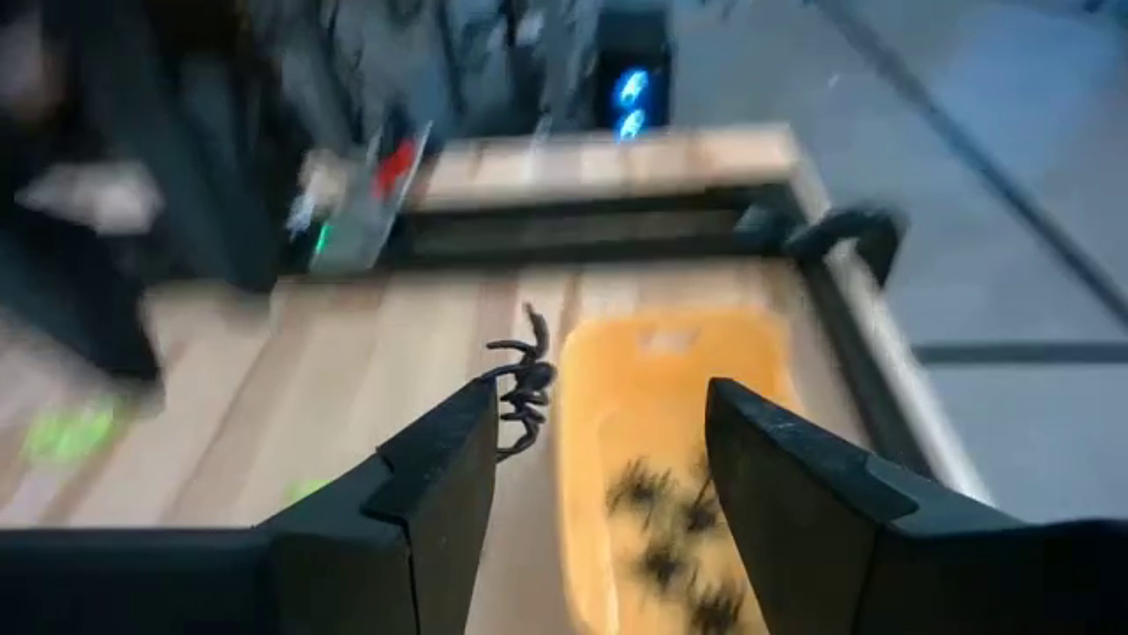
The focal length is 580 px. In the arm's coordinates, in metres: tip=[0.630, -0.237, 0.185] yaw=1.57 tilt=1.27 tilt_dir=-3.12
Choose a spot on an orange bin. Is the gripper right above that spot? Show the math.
Orange bin: pixel (672, 406)
Spot straight below the gripper: below the picture
Offset right in the picture ≈ 0.040 m
Offset up in the picture ≈ 0.131 m
Picture right, in the arm's axes = (cos(yaw), sin(yaw)) = (cos(1.57), sin(1.57)) = (0.001, 1.000)
Picture up, in the arm's axes = (-sin(yaw), cos(yaw)) = (-1.000, 0.001)
Move = offset right × picture right + offset up × picture up = 0.040 × (0.001, 1.000) + 0.131 × (-1.000, 0.001) = (-0.131, 0.040) m
Target = tip + move = (0.630, -0.237) + (-0.131, 0.040) = (0.499, -0.197) m
Distance to move = √((-0.131)² + 0.040²) = 0.137 m
Lined up (within 0.02 m)? 0.137 ≥ 0.02, so no
